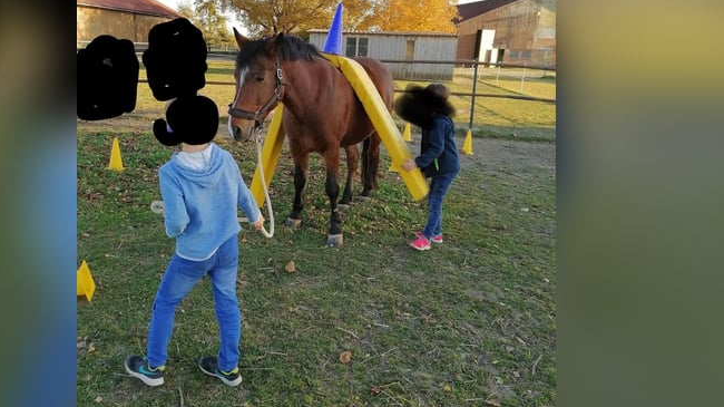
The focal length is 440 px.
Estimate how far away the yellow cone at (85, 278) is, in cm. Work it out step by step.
Edge pixels: (86, 261), (85, 300)
Actual size ≈ 29.5 cm
Apparent size = √((86 - 85)² + (300 - 261)²) = 39 px
Distance from the camera = focal length × actual size / apparent size = 440 × 29.5 / 39 = 332.8 cm
